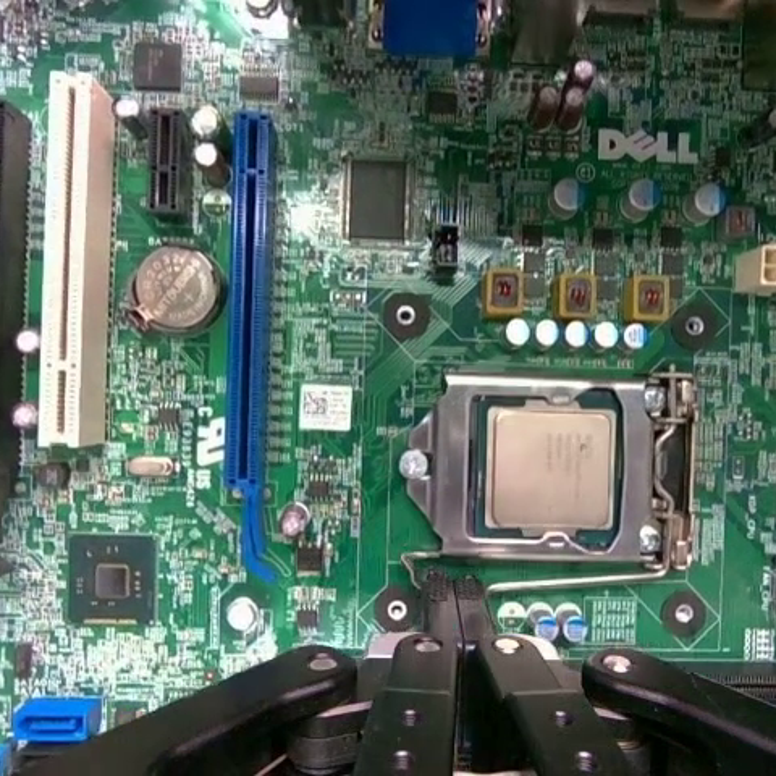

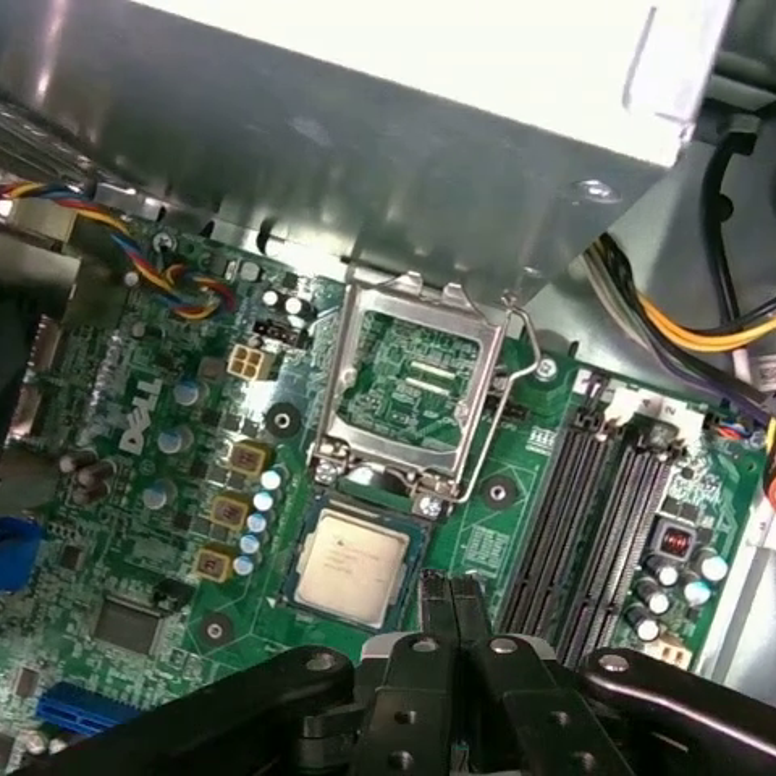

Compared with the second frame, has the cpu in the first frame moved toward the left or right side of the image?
right

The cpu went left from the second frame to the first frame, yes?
no

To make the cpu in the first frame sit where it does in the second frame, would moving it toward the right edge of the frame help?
no

